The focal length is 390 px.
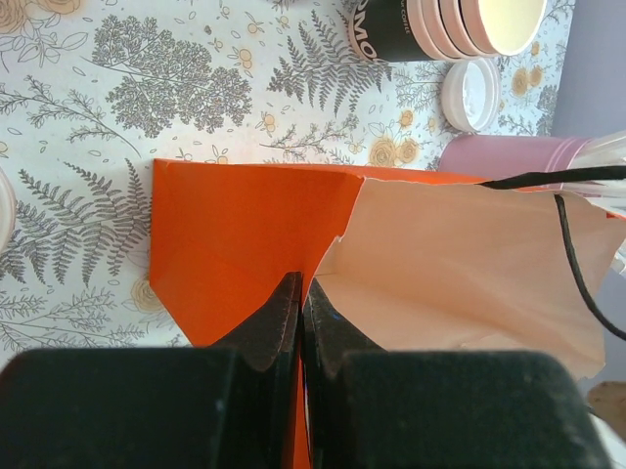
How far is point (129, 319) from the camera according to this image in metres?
0.342

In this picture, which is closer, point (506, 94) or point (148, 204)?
point (148, 204)

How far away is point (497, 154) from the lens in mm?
447

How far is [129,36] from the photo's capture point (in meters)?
0.291

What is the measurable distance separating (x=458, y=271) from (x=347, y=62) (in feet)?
0.836

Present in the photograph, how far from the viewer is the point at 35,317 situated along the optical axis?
0.991ft

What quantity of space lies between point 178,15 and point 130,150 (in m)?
0.116

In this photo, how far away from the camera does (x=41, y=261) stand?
295 mm

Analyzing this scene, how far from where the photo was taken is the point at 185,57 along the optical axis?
0.315m

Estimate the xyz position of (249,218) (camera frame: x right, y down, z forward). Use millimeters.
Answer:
(-24, -8, 165)

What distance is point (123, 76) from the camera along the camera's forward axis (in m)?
0.295

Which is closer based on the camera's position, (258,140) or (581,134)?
(258,140)

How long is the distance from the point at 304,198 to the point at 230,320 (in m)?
0.076

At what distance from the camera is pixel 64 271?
0.305 meters

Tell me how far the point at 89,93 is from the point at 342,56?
241mm

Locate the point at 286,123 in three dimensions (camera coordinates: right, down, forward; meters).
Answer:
(-0.019, -0.113, 0.377)

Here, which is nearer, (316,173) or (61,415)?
(61,415)

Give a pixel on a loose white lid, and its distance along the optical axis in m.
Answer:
(471, 93), 0.477 m
